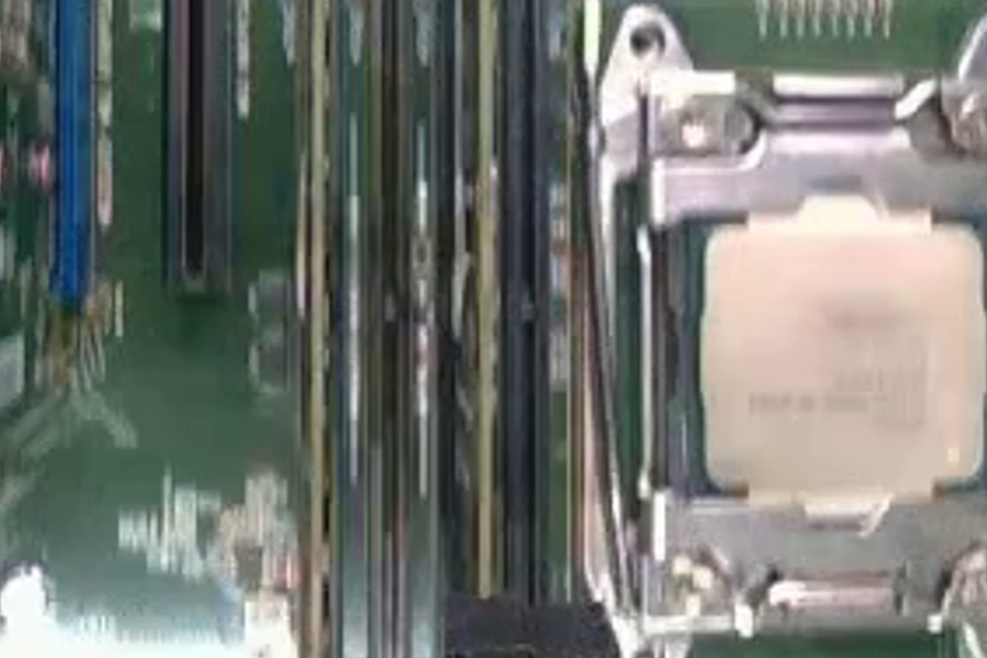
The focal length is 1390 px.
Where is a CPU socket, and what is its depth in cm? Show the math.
Position in the image: (834, 428)
Opposite edges: (833, 632), (841, 79)
Apparent span = √((841 - 833)² + (632 - 79)²) = 553 px
Actual span ≈ 8.3 cm
Depth = focal length × actual span / apparent span = 1390 × 8.3 / 553 = 20.9 cm
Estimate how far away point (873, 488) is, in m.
0.206
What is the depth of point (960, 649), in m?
0.212
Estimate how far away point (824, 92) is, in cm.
21.0
